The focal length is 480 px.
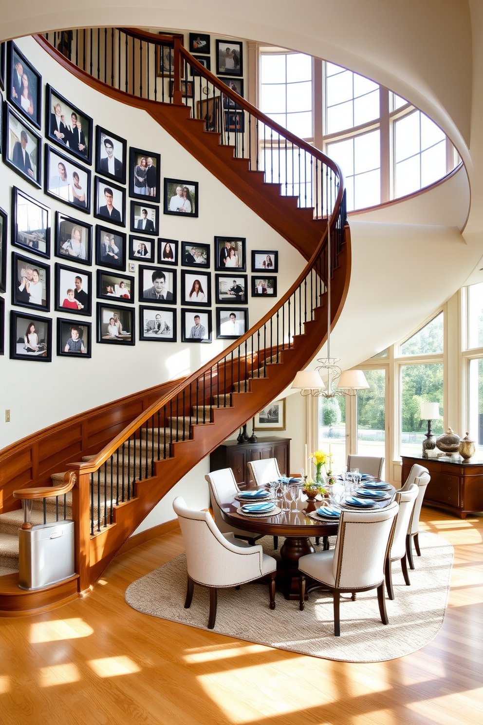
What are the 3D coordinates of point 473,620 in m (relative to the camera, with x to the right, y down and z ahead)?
(1.80, 2.00, 3.76)

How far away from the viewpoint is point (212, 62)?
875 centimetres

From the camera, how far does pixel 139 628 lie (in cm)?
365

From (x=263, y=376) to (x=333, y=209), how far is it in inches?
89.0

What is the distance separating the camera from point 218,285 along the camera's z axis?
7.17m

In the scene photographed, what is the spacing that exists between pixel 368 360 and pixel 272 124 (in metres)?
4.28

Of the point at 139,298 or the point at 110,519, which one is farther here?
the point at 139,298

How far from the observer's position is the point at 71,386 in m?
5.52

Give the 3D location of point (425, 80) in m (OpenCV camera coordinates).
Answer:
(1.04, -1.59, 2.74)

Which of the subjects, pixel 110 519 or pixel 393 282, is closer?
pixel 110 519

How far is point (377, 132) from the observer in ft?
28.1

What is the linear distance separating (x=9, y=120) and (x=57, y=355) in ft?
7.73

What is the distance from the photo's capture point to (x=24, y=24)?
2553 mm

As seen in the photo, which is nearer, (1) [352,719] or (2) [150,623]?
(1) [352,719]

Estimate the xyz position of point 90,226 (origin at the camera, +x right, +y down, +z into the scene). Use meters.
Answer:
(-1.82, -1.63, 5.84)

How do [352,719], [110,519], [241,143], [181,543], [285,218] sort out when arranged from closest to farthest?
1. [352,719]
2. [110,519]
3. [181,543]
4. [285,218]
5. [241,143]

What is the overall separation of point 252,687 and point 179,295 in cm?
500

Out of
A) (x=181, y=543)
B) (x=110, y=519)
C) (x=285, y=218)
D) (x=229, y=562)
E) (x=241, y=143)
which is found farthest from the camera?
(x=241, y=143)

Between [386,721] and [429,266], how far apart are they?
17.5 ft

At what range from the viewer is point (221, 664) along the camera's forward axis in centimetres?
315

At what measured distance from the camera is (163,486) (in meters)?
5.14

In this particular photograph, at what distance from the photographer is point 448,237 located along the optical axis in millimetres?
6258

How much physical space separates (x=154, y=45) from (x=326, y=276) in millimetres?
5506
